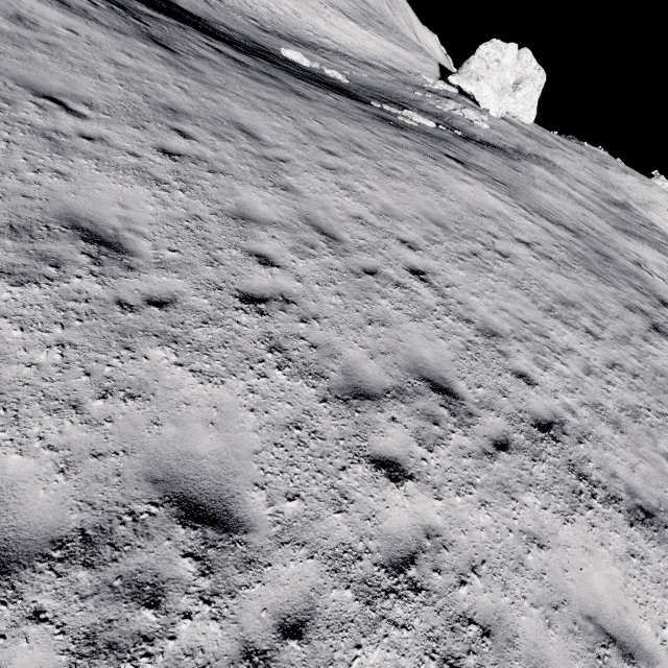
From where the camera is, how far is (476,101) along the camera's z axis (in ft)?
123

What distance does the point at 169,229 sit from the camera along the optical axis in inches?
221

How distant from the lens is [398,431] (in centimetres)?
500

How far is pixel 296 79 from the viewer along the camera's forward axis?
1498 centimetres

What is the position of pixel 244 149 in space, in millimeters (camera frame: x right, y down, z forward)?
(-2215, -4572, 8289)

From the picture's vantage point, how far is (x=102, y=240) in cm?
493

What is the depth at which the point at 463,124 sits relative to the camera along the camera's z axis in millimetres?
25062

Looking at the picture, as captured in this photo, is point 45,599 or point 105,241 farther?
point 105,241

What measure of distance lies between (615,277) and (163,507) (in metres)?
17.2

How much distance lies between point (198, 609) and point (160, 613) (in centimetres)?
31

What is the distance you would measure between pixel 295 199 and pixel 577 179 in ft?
115

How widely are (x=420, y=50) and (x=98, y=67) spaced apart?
5742 cm

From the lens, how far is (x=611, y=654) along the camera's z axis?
4.30 m

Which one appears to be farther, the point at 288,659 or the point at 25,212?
the point at 25,212

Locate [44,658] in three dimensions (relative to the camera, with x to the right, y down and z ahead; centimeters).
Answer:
(-216, 241, 249)

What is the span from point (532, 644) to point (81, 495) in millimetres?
5282

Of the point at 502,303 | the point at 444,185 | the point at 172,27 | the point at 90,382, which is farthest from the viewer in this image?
the point at 172,27

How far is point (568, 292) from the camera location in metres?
10.6

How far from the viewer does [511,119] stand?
144ft

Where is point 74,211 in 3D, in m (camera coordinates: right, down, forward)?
(-3.92, -1.85, 5.05)

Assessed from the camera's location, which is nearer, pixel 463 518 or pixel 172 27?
pixel 463 518

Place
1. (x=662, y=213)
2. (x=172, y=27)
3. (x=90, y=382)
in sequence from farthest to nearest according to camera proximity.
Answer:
(x=662, y=213) > (x=172, y=27) > (x=90, y=382)

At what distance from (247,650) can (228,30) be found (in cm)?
2664
